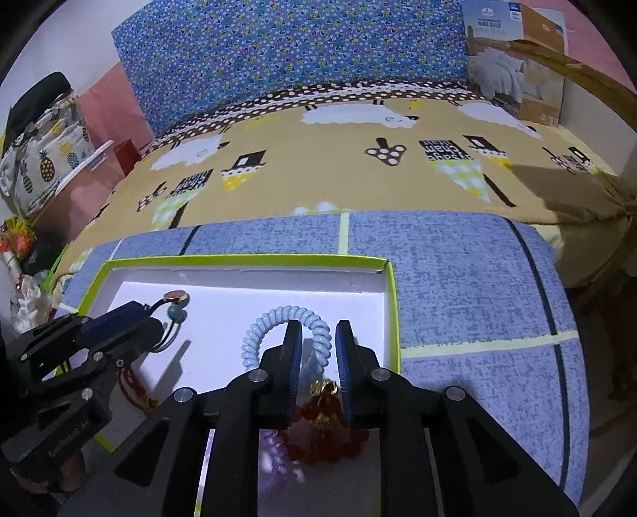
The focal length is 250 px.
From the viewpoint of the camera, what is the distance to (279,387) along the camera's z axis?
0.075 meters

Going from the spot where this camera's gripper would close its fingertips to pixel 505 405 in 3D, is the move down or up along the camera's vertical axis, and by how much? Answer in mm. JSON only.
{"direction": "down", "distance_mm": 42}

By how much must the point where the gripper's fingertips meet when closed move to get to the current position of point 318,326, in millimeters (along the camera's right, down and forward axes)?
(0, -1, 13)

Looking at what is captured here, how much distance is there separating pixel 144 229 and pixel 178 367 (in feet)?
1.194

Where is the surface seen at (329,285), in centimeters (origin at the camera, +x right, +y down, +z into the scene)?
(0.8, 1.2, 15.7)

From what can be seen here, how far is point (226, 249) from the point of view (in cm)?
20.7

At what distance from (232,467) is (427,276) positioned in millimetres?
156

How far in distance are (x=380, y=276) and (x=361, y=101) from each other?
0.834m

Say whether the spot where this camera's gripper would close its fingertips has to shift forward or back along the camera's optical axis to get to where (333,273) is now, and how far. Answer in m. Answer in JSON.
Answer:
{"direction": "forward", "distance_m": 0.020}

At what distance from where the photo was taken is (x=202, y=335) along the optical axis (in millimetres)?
157

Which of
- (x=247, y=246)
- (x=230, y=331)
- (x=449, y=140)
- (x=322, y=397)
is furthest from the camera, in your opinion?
(x=449, y=140)

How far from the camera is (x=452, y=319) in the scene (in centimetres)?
13.3

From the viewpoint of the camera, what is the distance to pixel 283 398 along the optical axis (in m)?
0.071

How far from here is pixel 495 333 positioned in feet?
0.392

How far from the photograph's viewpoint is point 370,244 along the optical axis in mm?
181

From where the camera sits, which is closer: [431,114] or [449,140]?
[449,140]

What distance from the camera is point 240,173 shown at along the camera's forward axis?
1.508 ft

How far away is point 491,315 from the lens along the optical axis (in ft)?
0.417

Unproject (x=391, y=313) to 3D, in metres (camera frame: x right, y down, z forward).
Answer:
(0.039, 0.025, 0.123)

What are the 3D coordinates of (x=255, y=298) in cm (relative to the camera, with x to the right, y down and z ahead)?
(-4.3, 2.2, 16.9)

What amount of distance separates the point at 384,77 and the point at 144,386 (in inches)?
50.08

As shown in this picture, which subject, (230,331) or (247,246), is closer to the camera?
(230,331)

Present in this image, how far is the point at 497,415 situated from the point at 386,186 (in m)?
0.327

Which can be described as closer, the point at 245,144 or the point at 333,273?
the point at 333,273

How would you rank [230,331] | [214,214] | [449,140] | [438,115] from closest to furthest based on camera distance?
[230,331] < [214,214] < [449,140] < [438,115]

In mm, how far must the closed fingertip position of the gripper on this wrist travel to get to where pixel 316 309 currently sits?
28

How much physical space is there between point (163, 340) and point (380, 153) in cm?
44.9
